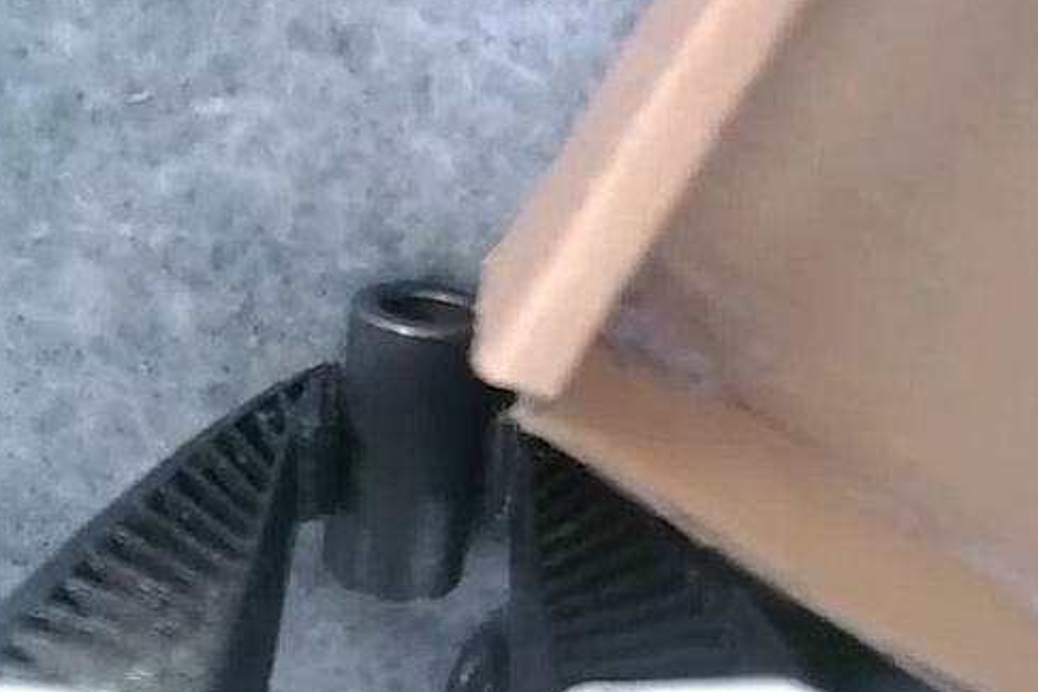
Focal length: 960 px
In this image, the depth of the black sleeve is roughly 4.9 inches.
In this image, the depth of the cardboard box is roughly 5.3 inches.
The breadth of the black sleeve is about 0.8 inches.
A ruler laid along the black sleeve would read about 1.7 inches.
